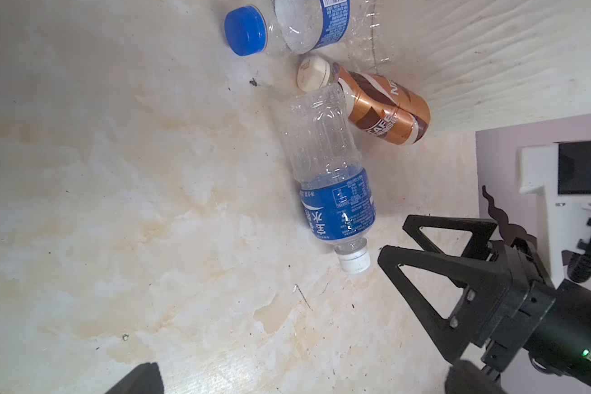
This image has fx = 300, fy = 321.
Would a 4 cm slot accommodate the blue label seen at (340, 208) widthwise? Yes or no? No.
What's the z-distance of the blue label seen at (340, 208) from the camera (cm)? About 26.2 cm.
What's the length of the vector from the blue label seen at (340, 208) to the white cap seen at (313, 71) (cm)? About 12.2 cm.
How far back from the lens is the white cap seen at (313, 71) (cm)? About 28.0 cm.
